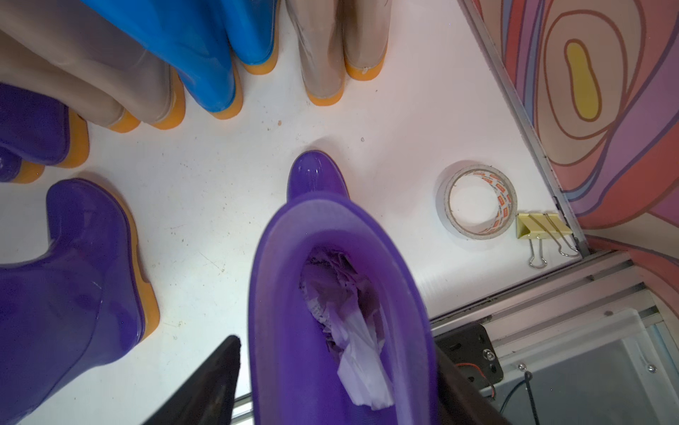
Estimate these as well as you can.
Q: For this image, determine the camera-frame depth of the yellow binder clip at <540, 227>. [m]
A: 0.304 meters
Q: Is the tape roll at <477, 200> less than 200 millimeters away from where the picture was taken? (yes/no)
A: No
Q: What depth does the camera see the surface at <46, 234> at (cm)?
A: 37.0 centimeters
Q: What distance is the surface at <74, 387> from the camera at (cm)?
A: 34.7 centimeters
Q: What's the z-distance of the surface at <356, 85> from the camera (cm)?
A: 36.2 centimeters
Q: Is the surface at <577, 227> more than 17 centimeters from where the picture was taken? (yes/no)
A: Yes
